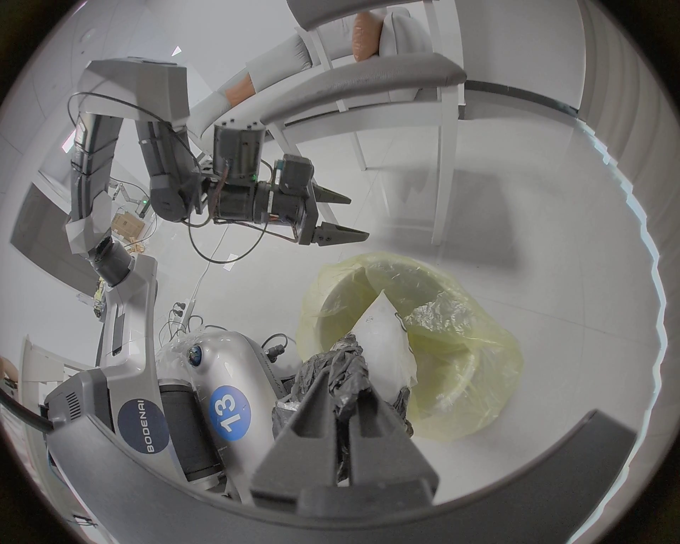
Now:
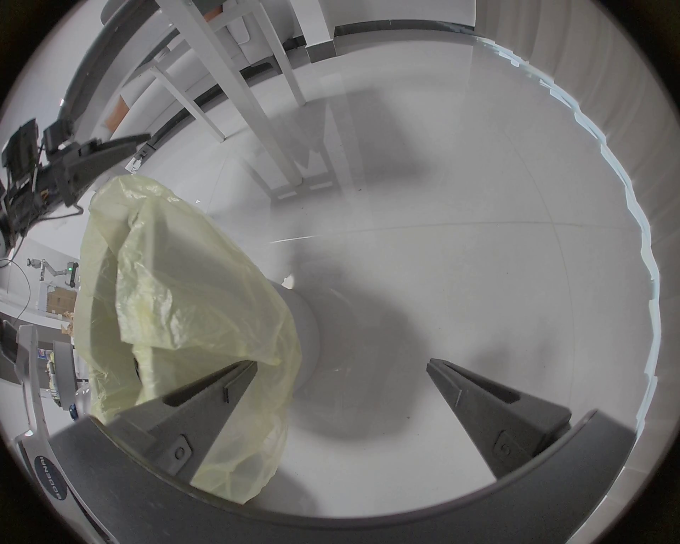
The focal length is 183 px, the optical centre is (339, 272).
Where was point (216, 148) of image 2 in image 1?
[359, 174]
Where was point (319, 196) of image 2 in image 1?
[451, 260]
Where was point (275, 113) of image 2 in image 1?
[414, 165]
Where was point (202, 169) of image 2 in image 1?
[341, 187]
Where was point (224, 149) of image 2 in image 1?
[367, 179]
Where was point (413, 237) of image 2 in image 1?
[501, 309]
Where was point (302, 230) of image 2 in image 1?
hidden
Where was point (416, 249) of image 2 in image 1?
[501, 317]
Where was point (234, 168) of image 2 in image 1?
[379, 203]
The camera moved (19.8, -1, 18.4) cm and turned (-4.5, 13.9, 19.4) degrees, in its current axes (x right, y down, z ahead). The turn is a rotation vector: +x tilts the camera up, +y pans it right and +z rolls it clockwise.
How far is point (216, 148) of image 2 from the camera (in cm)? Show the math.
Same point in image 1: (359, 174)
Lens distortion: too large to triangulate
Depth ~ 53.1 cm
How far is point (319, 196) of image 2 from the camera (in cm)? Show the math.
Same point in image 1: (451, 260)
Lens distortion: too large to triangulate
Depth ~ 33.2 cm
